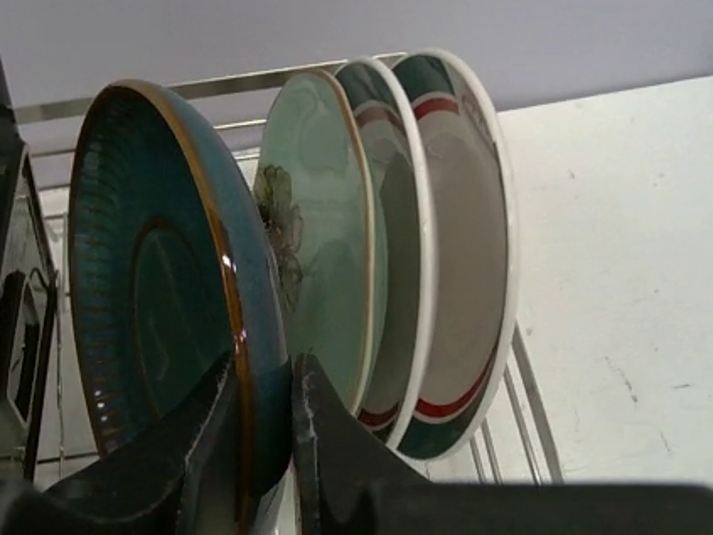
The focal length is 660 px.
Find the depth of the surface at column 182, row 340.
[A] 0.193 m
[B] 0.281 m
A
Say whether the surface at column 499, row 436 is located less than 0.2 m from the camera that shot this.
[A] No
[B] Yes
A
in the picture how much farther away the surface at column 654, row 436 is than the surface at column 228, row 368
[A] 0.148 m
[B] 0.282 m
B
